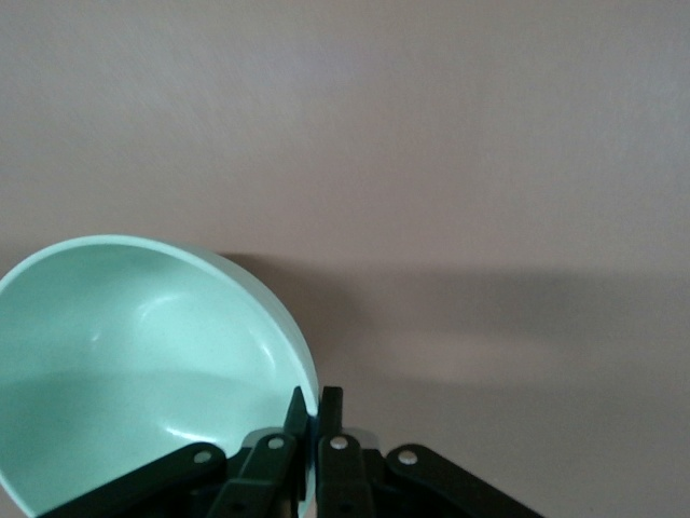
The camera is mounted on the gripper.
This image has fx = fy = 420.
### What's the depth of the surface at (391, 52) in this frame?
about 18.2 cm

### Quick one: depth of the surface at (68, 395)?
about 17.7 cm

### What's the camera depth reading for the surface at (567, 231)?
about 19.0 cm

### Straight-line distance, the surface at (366, 200) to the surface at (154, 201)?
about 10.0 cm

### Depth estimate for the surface at (674, 76), please.
about 17.8 cm

### I need to know if the surface at (154, 201) is closer than 11 cm to the camera. (Y/N)
N

### Checking: how far is the surface at (366, 200) from my camera right now?
about 19.2 cm

